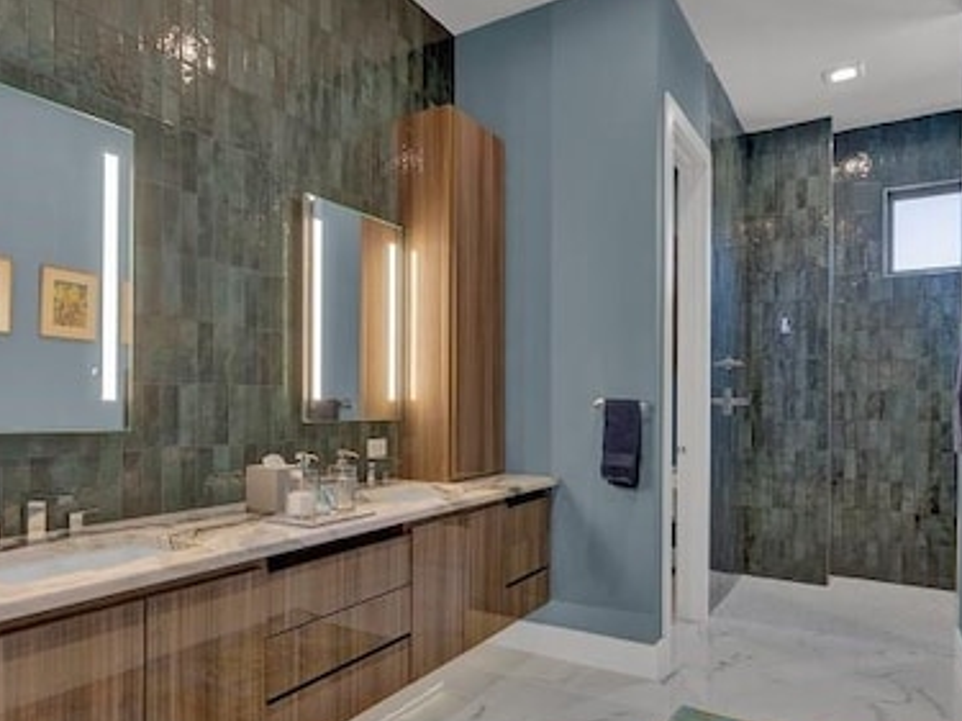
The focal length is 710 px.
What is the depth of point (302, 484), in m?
2.250
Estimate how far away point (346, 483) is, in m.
2.402
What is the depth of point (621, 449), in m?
3.023
